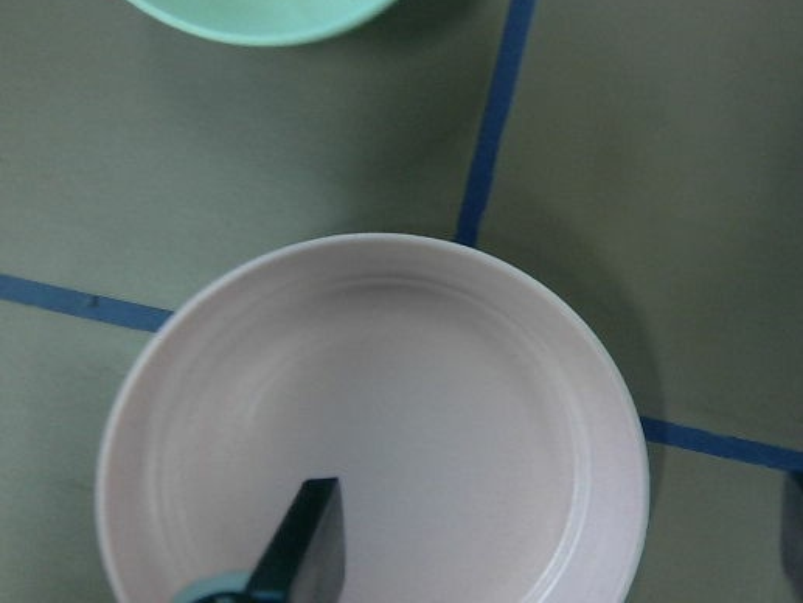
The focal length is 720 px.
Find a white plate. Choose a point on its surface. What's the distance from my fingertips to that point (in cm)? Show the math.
Where the fingertips would meet: at (556, 490), depth ≈ 16.0 cm
White plate: at (401, 365), depth ≈ 31.0 cm
Ahead = object depth - fingertip depth = 31.0 - 16.0 = 15.0 cm
Right of the fingertips ≈ -5.6 cm
Down from the fingertips ≈ 0.1 cm
Straight-line distance = sqrt(ahead^2 + right^2 + down^2) = sqrt(15.0^2 + (-5.6)^2 + 0.1^2) = 16.0 cm
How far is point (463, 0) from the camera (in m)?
0.301
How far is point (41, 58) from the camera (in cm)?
29.5
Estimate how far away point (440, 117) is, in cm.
30.6
